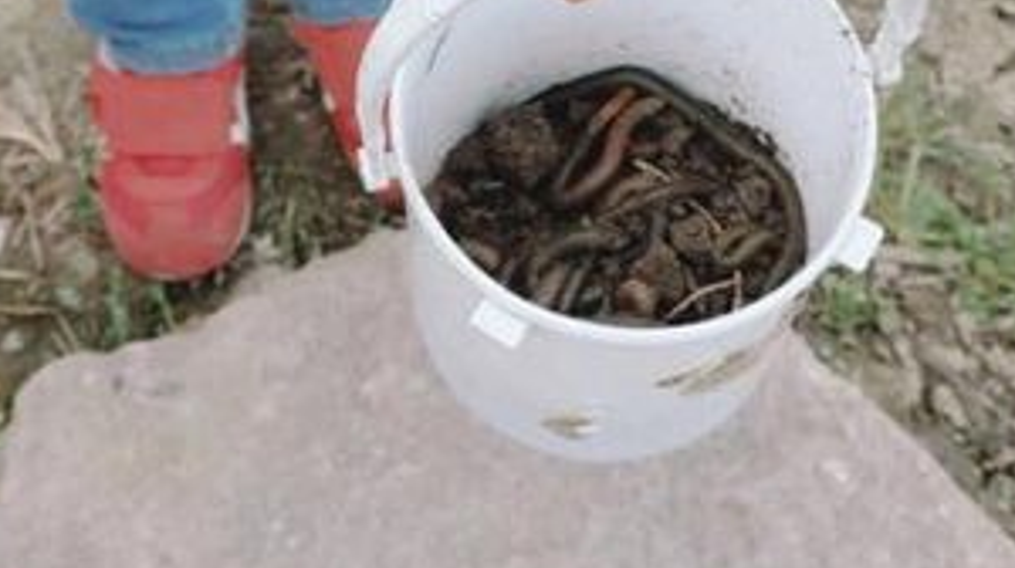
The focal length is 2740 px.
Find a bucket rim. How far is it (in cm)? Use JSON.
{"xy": [664, 333], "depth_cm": 90.7}
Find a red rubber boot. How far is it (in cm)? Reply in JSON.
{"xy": [174, 167], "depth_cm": 117.3}
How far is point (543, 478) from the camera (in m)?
1.094
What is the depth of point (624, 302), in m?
1.012
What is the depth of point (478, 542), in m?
1.078
